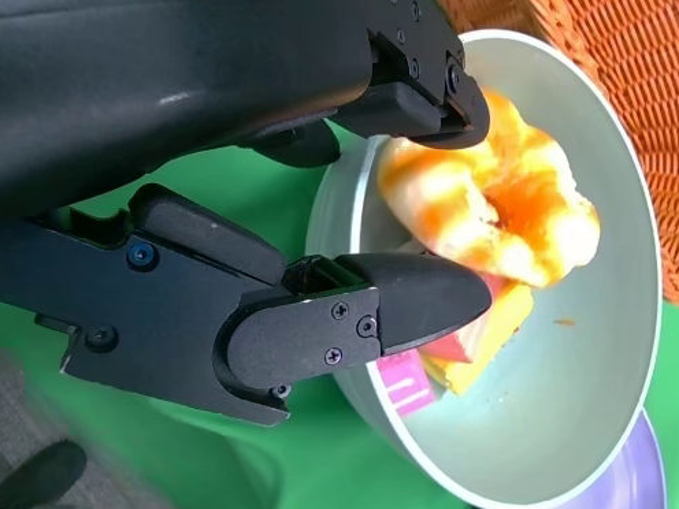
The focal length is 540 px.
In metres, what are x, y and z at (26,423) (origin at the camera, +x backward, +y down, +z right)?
(-0.761, 0.229, -0.423)

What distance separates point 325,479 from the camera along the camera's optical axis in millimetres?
272

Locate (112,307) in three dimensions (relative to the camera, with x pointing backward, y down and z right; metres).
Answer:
(-0.091, 0.009, -0.037)

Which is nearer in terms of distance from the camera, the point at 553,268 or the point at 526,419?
the point at 553,268

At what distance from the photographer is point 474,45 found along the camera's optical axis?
0.232 meters

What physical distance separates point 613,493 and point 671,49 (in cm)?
33.0

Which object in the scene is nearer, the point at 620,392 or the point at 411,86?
the point at 411,86

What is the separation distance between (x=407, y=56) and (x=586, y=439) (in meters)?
0.225

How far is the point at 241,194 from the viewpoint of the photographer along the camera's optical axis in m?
0.259

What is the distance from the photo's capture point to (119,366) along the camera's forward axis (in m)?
0.093

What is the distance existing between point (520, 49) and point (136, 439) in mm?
244

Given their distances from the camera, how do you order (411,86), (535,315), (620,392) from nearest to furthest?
(411,86) → (620,392) → (535,315)

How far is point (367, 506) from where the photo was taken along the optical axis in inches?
11.18

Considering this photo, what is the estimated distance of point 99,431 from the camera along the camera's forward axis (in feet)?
0.738

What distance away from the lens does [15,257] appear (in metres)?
0.083

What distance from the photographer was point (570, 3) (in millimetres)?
407

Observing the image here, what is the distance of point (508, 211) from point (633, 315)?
11.6cm

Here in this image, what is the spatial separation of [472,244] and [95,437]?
0.171m

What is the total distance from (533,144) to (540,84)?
0.169 ft

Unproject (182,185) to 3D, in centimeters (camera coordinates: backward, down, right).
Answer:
(-24.6, -3.1, -7.0)

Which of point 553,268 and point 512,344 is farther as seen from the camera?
point 512,344

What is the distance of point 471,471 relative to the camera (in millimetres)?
241

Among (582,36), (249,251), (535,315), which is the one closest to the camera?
(249,251)
